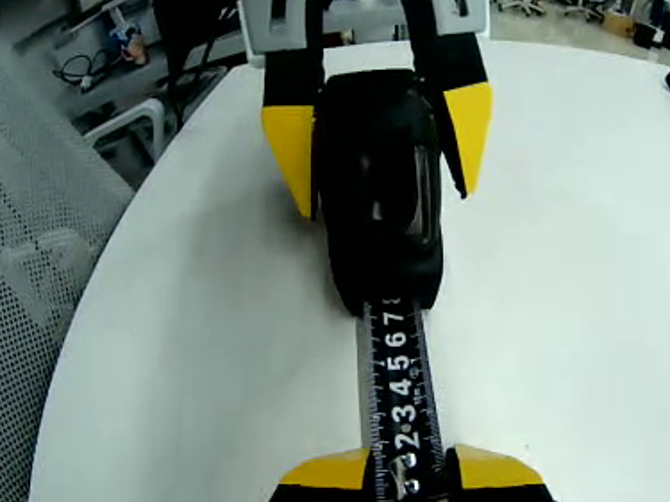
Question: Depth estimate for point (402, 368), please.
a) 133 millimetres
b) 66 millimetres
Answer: a) 133 millimetres

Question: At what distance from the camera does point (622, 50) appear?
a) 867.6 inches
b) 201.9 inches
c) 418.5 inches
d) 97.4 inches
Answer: d) 97.4 inches

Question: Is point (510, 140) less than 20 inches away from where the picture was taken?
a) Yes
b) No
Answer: a) Yes

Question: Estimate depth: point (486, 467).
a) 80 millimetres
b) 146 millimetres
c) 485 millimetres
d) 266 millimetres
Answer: a) 80 millimetres

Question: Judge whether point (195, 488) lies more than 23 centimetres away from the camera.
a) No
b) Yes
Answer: a) No

